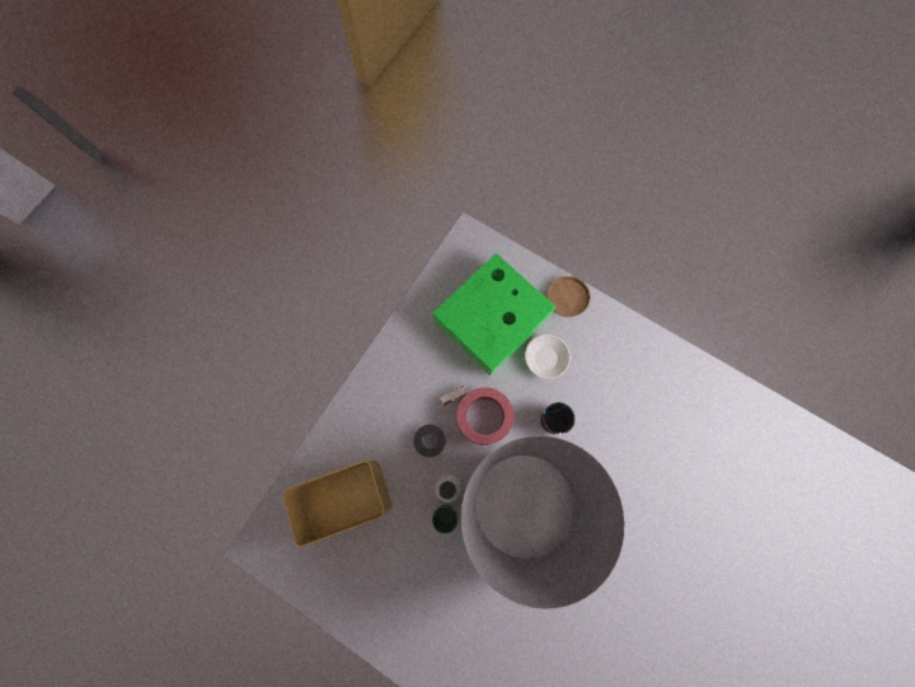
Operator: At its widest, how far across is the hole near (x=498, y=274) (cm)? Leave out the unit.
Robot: 2.9
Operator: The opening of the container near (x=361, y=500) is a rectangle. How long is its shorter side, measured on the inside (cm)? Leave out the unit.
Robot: 10.0
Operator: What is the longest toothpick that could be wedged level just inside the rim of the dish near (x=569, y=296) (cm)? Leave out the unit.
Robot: 8.9
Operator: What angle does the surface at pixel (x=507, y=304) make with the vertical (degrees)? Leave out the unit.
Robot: 89
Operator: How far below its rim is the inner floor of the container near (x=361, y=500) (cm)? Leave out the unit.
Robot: 9.8
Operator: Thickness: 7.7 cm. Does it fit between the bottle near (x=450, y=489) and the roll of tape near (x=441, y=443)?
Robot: No.
